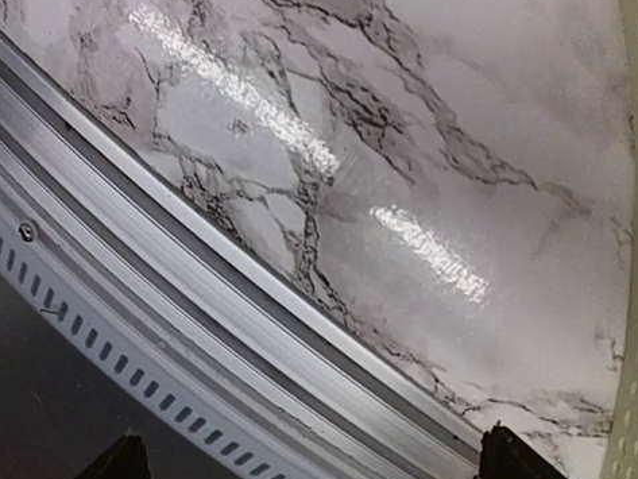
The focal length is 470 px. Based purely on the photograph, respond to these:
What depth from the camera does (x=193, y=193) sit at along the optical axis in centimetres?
17.1

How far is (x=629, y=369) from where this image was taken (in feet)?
0.484

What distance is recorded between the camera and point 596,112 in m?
0.125

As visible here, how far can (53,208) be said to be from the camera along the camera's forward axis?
0.642 feet

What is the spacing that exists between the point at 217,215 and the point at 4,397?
0.887 ft

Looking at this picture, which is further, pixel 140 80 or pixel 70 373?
pixel 70 373

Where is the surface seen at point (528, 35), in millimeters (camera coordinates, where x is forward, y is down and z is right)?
(122, -61, 64)

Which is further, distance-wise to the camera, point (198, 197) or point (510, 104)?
point (198, 197)

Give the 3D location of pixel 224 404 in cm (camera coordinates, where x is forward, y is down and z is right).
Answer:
(21.6, 8.1, -4.6)

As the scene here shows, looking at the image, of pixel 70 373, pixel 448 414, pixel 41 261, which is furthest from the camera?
pixel 70 373

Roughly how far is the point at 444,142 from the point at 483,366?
8.9cm

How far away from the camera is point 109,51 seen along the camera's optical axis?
15.6cm

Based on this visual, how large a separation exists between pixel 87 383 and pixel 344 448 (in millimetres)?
154

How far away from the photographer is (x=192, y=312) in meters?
0.197

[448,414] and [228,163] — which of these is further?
[448,414]

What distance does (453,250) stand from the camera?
15.5 cm

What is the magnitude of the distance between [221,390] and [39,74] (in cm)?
16.8

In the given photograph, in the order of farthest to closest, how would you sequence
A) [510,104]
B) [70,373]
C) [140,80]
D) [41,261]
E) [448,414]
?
1. [70,373]
2. [41,261]
3. [448,414]
4. [140,80]
5. [510,104]

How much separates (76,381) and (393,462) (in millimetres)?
188

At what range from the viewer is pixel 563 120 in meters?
0.129

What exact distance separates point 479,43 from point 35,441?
1.306 ft

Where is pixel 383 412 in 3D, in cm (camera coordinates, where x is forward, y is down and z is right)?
(19.4, 7.6, 2.9)

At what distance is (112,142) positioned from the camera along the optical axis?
6.78 inches
